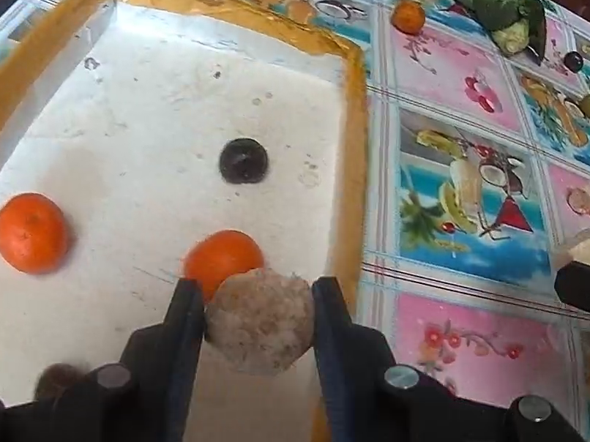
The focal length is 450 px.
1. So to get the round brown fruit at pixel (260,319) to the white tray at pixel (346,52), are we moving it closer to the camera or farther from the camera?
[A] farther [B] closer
A
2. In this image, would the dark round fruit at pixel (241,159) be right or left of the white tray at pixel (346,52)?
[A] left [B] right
A
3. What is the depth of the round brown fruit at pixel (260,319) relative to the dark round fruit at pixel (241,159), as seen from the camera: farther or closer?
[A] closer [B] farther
A
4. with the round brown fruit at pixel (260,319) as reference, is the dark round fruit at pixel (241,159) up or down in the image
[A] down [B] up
B
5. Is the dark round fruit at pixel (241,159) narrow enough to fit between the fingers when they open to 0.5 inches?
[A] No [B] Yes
A
